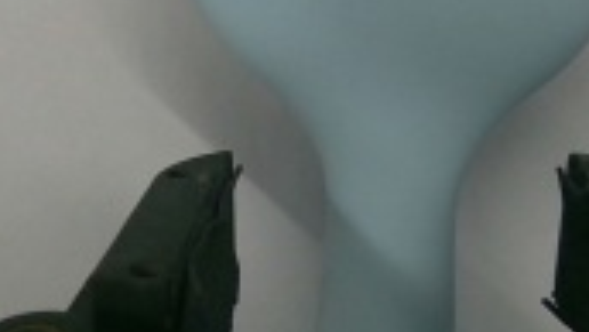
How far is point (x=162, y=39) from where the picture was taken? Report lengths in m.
Around 0.140 m.
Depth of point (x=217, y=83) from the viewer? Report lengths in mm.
Around 140 mm.
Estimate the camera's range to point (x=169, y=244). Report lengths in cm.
Around 7.7 cm.
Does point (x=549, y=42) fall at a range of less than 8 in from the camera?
Yes.
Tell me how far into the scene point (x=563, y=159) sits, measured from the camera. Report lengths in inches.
Around 5.5 in.
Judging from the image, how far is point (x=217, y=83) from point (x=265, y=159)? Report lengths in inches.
Around 0.7 in.
